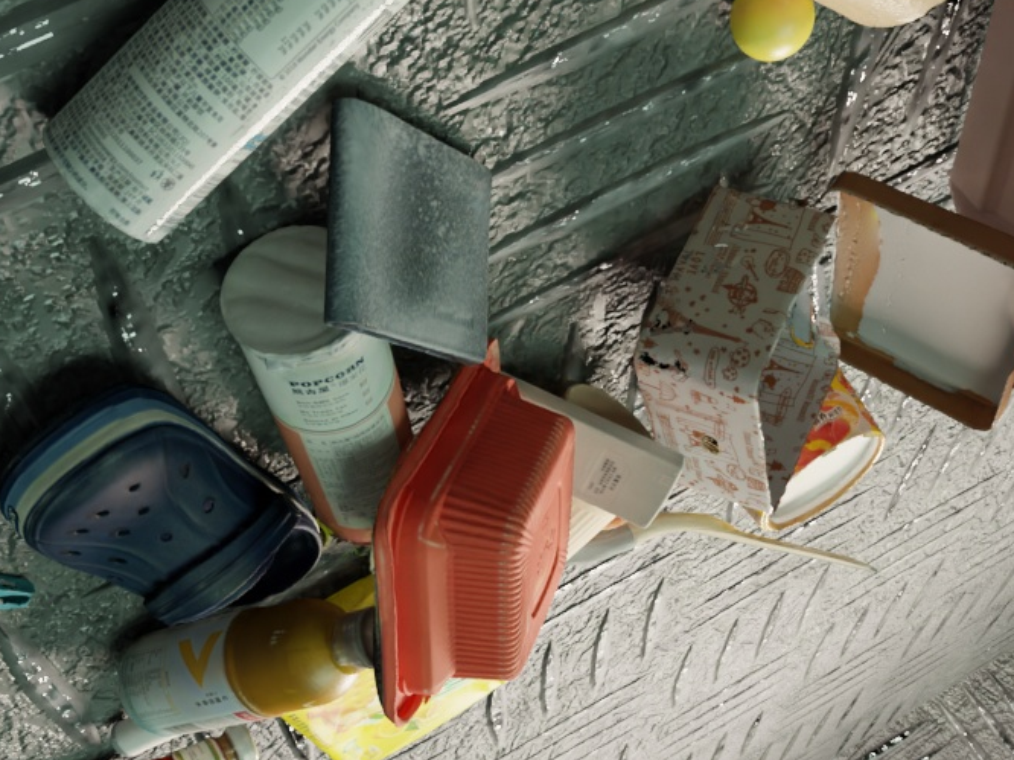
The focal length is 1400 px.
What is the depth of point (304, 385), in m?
0.688
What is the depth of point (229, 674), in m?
0.808
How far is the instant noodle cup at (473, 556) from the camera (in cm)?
77.9
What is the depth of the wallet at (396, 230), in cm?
63.3
